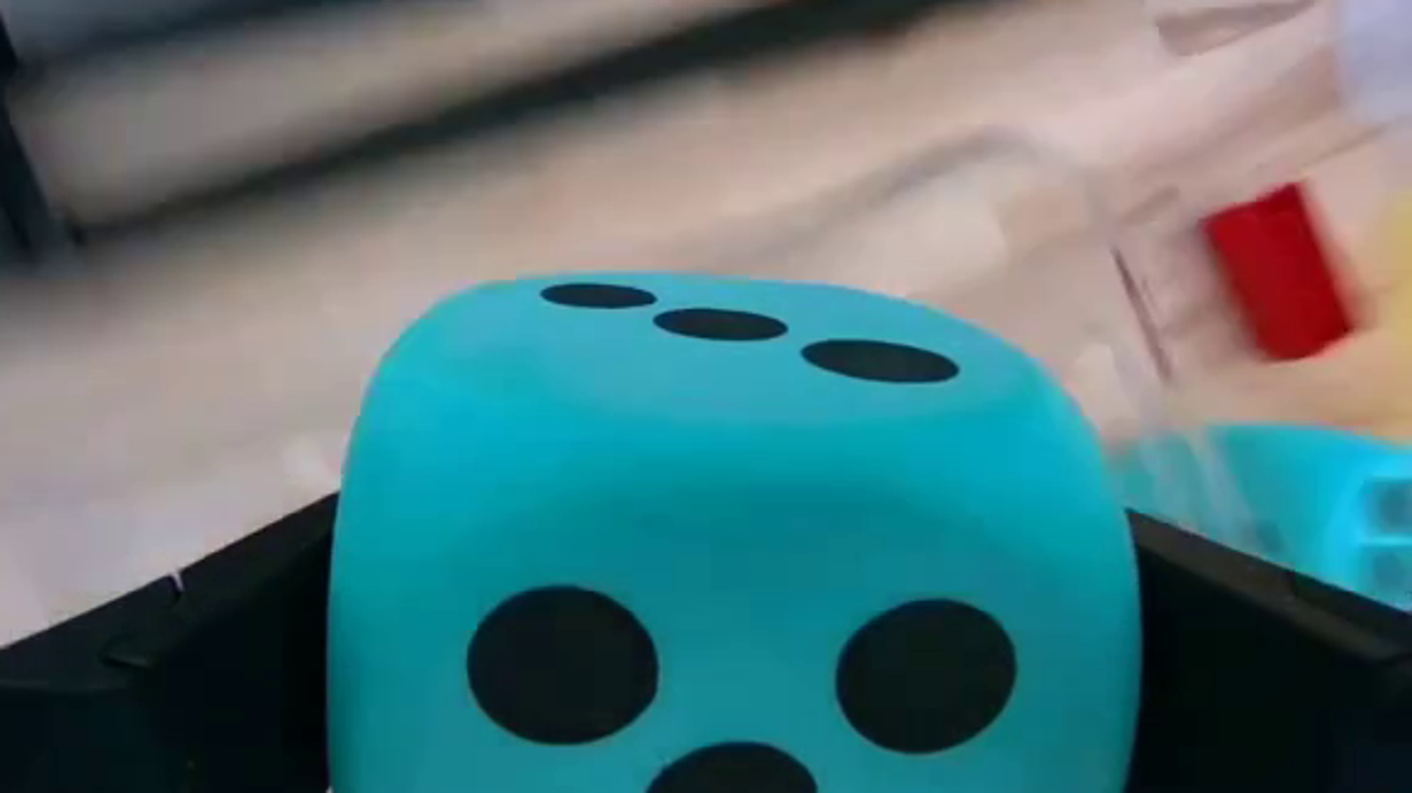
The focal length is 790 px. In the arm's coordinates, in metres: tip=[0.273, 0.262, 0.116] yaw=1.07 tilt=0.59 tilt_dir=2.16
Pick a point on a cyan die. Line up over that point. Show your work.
Cyan die: pixel (733, 570)
Spot straight below the gripper: (710, 512)
Error right in the image ~ -0.013 m (measured in the arm's xy plane; from this camera angle, the point appears right of the landing spot)
Error up in the image ~ -0.005 m
Image right, in the arm's axes = (cos(yaw), sin(yaw)) = (cos(1.07), sin(1.07)) = (0.480, 0.877)
Image up, in the arm's axes = (-sin(yaw), cos(yaw)) = (-0.877, 0.480)
Move = error right * image right + error up * image up = -0.013 * (0.480, 0.877) + (-0.005) * (-0.877, 0.480) = (-0.002, -0.014) m
New position = tip + move = (0.273, 0.262) + (-0.002, -0.014) = (0.271, 0.248) m
Length of the move = sqrt((-0.002)**2 + (-0.014)**2) = 0.014 m
Lined up already (within 0.02 m)? 0.014 < 0.02, so yes
